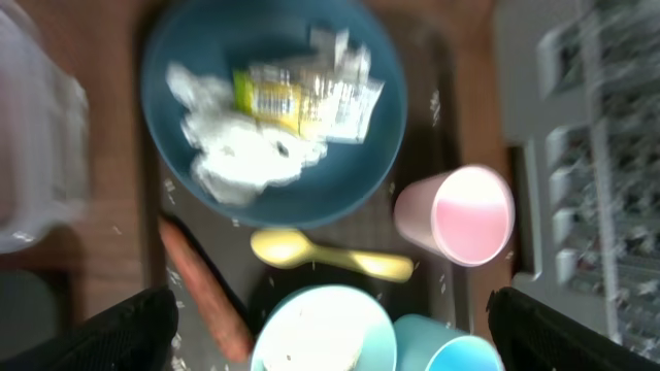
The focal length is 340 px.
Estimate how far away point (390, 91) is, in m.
0.293
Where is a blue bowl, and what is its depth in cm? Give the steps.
Position in the image: (213, 34)
Edges: (144, 113), (405, 113)
Span in the image = 405 − 144 = 261 px
True span ≈ 20.1 cm
Distance from the camera = focal length × true span ÷ span in the image = 340 × 20.1 ÷ 261 = 26.2 cm
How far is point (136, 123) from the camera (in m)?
0.270
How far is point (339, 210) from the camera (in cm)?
27.6
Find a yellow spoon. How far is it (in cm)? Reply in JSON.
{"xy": [283, 247], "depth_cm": 29.3}
